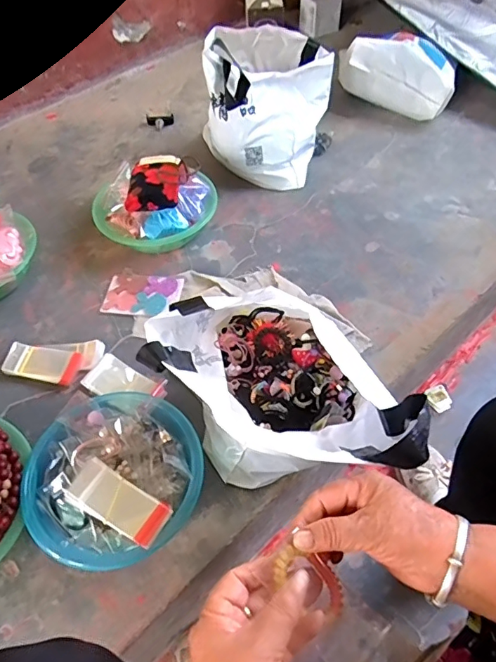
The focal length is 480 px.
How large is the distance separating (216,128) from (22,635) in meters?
0.941

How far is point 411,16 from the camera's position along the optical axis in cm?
133.0

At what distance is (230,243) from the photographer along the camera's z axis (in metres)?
0.983

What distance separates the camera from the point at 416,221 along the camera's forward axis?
1.022 metres

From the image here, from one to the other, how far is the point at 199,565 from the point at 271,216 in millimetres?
696

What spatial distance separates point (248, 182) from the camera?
1114mm

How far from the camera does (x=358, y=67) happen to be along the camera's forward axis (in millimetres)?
1203

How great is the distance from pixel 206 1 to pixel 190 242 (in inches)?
41.43

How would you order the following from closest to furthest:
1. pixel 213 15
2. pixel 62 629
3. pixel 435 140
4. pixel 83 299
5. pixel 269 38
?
pixel 62 629 < pixel 83 299 < pixel 269 38 < pixel 435 140 < pixel 213 15

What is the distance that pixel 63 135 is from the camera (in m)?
1.251

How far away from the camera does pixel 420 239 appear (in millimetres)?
984

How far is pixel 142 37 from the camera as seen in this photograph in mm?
1465

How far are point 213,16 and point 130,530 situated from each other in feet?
5.385

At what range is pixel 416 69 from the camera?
1184 millimetres

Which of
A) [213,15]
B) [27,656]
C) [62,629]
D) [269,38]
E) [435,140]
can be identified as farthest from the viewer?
[213,15]

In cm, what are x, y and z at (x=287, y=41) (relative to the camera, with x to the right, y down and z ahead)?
(9.2, -67.0, 111.0)

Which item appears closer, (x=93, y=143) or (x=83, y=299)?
(x=83, y=299)

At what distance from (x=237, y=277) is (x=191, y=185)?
200mm

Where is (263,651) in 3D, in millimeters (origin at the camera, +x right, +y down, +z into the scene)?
(9, 192, 288)

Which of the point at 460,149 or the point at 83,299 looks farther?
the point at 460,149

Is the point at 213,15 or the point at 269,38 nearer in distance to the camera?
the point at 269,38

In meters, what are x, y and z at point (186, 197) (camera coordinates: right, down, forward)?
(-0.117, -0.254, 0.913)

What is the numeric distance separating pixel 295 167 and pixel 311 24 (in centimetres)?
84.2
